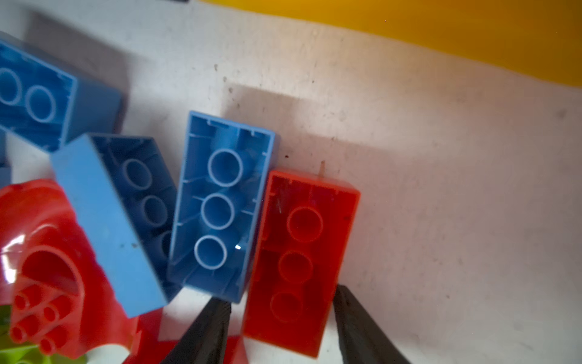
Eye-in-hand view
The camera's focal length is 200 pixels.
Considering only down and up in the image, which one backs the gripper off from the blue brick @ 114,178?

down

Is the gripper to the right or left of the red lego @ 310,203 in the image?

left

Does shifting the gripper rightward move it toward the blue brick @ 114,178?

nope

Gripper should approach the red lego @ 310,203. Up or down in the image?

up

